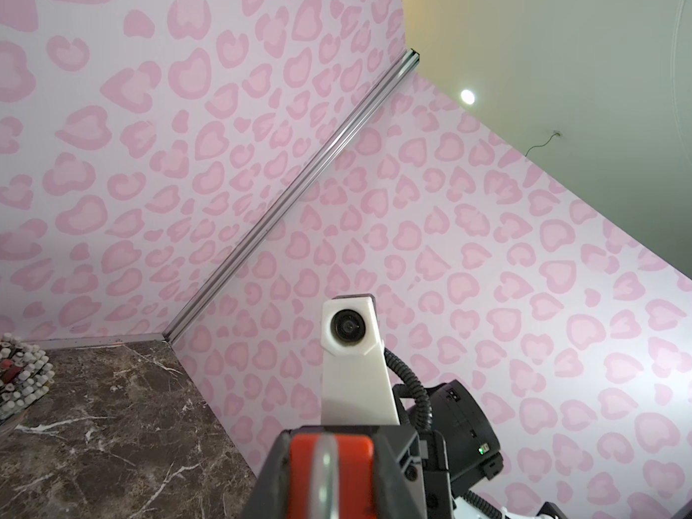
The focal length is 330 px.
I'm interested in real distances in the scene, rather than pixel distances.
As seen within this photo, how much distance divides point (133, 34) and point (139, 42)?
0.011 m

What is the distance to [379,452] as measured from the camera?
83 millimetres

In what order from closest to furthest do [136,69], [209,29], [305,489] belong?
[305,489] → [136,69] → [209,29]

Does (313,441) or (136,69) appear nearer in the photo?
(313,441)

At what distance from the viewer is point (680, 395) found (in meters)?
0.689

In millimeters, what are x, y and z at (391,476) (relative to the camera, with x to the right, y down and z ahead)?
(10, 46, 75)

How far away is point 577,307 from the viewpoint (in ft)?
2.459

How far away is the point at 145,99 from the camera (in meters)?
0.463

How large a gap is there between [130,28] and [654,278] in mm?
1010

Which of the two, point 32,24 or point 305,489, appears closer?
point 305,489

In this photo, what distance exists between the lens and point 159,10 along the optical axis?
1.345 ft

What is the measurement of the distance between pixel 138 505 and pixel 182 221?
462 millimetres

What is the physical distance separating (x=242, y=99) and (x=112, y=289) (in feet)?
1.411

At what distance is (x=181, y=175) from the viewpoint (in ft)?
1.946

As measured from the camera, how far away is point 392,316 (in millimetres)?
816

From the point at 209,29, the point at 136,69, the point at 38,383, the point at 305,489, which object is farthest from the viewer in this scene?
the point at 209,29

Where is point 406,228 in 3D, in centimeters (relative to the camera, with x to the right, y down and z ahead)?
(14.5, -7.0, 83.5)

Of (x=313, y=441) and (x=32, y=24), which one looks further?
(x=32, y=24)

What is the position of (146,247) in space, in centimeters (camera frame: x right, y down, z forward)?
(-39.5, -2.1, 64.0)

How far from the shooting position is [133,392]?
2.108 ft

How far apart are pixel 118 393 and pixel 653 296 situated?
1091 millimetres

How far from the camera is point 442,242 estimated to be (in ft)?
2.680

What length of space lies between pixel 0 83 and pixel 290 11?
1.333ft
